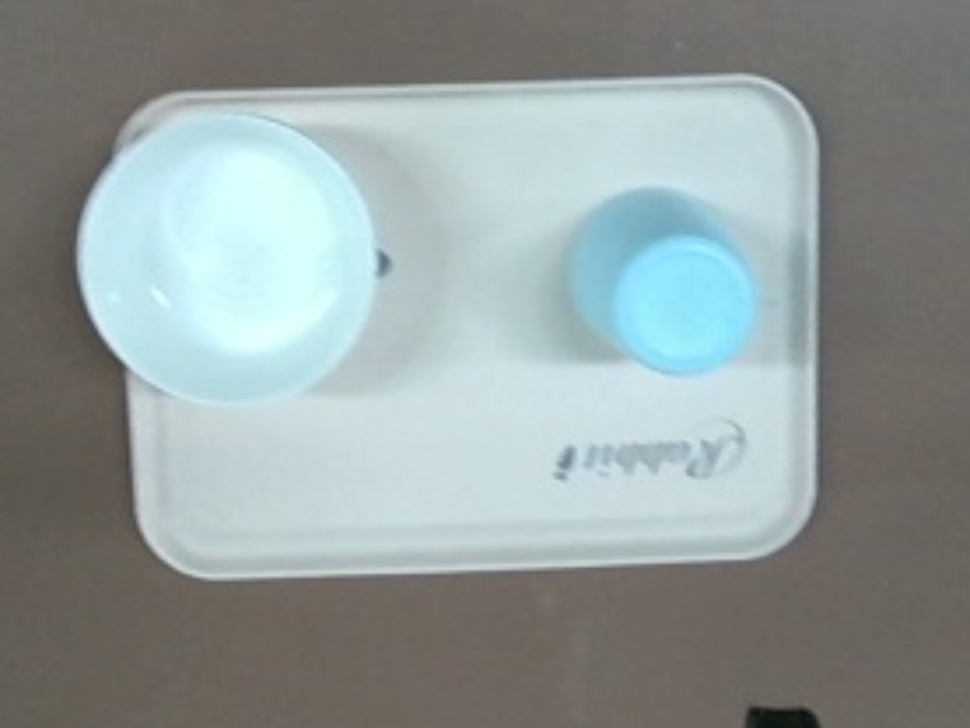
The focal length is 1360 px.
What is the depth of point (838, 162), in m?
0.602
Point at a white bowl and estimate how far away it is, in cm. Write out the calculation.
Pixel: (225, 253)
Endpoints: (78, 257), (376, 257)
Size in pixels = 376 - 78 = 298 px
Real size ≈ 12.1 cm
Distance = focal length · real size / size in pixels = 1360 · 12.1 / 298 = 55.2 cm
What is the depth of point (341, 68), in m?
0.592
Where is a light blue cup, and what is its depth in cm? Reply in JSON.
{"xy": [660, 278], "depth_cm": 51.4}
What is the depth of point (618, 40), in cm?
59.3
